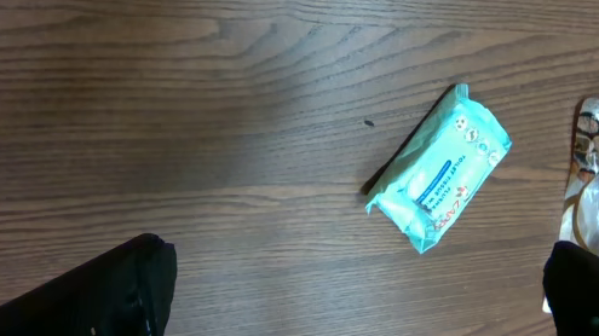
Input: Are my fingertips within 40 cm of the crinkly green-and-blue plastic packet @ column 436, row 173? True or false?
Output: true
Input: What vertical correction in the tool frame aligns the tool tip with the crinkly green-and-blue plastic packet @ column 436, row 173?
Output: 10.2 cm down
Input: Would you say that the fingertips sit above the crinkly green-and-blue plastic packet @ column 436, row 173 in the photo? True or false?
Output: false
